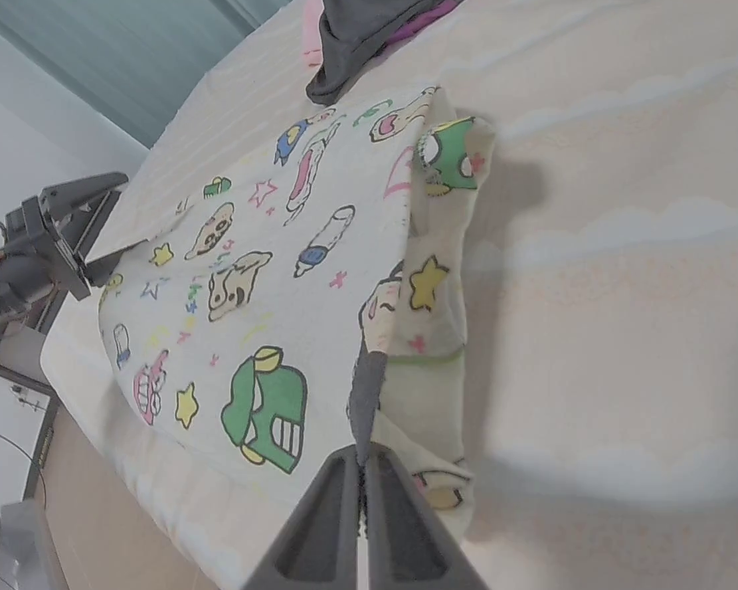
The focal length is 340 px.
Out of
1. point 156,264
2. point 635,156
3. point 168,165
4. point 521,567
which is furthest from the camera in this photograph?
point 168,165

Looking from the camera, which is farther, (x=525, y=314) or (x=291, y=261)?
(x=291, y=261)

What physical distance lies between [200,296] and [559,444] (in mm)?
181

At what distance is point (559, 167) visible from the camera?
13.0 centimetres

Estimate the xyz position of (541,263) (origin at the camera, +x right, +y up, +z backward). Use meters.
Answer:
(0.064, 0.011, -0.119)

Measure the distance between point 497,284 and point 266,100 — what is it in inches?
17.53

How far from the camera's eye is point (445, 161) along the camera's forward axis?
0.11 m

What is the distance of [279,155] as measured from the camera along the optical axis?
216mm

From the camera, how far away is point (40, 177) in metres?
1.89

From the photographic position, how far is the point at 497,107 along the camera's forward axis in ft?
0.54

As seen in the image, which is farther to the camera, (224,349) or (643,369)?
(224,349)

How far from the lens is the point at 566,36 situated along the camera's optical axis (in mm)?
153

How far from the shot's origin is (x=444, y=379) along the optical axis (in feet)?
0.36

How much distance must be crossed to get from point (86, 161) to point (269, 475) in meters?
2.87

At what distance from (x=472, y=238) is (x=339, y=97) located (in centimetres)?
22.6

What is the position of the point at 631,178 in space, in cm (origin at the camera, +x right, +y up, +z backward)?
(10.1, 4.3, -10.9)

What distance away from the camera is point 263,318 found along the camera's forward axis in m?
0.14

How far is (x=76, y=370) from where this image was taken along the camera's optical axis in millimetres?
439

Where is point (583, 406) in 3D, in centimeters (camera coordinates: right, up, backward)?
(6.5, -3.4, -9.3)

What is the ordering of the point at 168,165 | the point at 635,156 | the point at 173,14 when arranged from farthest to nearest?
the point at 173,14
the point at 168,165
the point at 635,156

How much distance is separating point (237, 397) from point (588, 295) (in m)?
0.14

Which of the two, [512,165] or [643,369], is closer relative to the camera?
[643,369]

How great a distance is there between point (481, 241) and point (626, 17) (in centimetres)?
16.7
